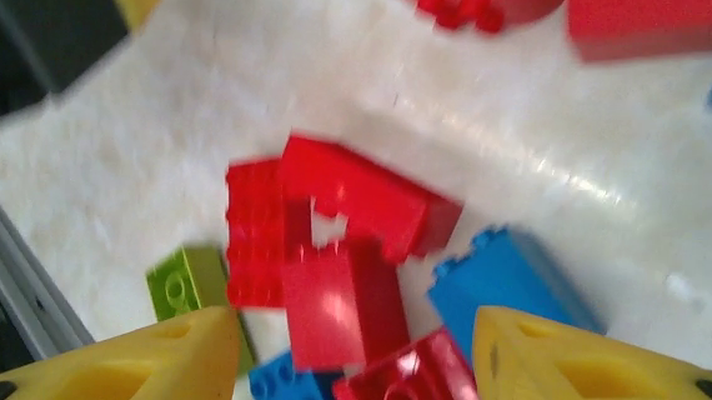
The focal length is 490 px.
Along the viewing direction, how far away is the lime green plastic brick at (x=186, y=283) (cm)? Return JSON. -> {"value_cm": 22.7}
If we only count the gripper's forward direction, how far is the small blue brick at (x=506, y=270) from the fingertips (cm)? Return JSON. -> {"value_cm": 4.1}
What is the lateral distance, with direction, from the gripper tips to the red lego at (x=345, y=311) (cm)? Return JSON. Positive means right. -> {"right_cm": -0.3}
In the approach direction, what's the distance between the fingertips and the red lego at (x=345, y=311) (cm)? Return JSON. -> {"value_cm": 5.7}
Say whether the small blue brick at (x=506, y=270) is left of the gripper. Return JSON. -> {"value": false}
